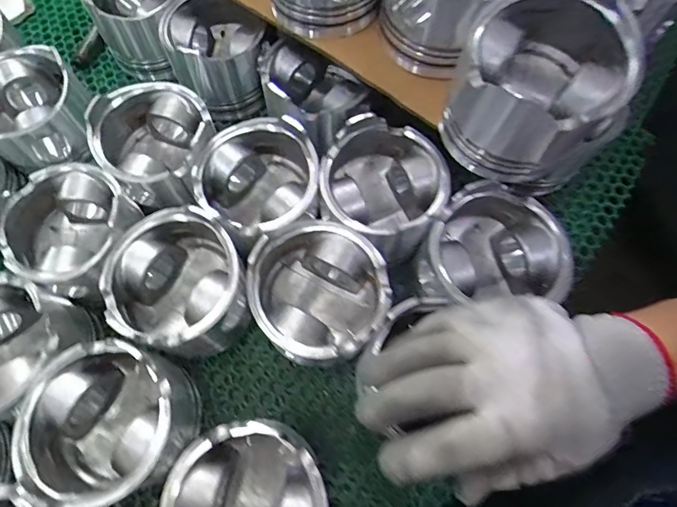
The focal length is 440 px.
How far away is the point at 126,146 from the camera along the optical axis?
37.1cm

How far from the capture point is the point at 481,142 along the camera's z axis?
282mm

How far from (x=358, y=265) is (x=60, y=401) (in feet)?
0.695

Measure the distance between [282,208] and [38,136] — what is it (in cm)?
21.9

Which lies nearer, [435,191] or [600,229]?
[435,191]

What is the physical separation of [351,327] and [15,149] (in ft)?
1.036

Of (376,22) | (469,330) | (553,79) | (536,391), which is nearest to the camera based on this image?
(536,391)

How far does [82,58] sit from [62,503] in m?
0.409

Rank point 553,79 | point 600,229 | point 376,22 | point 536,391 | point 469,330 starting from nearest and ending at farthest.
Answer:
point 536,391, point 469,330, point 553,79, point 376,22, point 600,229

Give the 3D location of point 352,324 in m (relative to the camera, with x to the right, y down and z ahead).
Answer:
(0.010, 0.053, 0.334)

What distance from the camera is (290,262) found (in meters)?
0.348

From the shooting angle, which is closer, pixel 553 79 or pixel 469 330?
pixel 469 330

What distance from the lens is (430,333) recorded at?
0.263 m

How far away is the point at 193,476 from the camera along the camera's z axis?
26.2 centimetres

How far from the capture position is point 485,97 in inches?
9.78

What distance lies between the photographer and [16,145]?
0.351 meters

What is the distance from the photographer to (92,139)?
0.319 metres

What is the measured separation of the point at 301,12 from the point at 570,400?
0.311 meters

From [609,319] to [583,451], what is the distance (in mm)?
86

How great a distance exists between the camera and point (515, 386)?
231mm

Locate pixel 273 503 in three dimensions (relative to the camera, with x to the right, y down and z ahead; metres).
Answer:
(-0.044, 0.165, 0.298)

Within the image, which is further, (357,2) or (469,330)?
(357,2)

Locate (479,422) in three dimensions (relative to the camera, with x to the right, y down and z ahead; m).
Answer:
(0.069, 0.084, 0.230)
